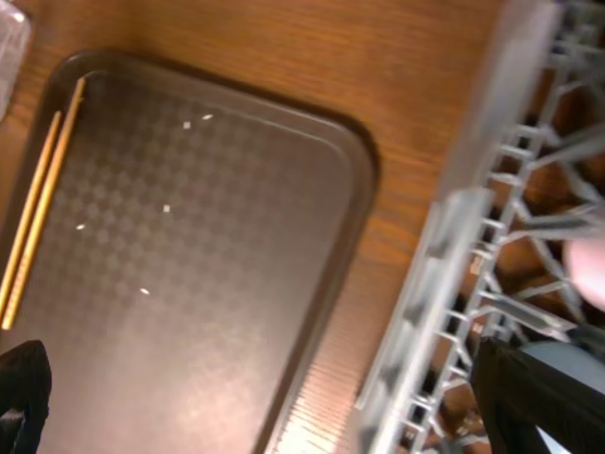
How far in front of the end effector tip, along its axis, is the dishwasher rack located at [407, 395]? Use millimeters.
About 104 millimeters
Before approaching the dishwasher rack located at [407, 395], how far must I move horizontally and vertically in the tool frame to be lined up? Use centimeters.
Right: 8.3 centimeters / down: 11.8 centimeters
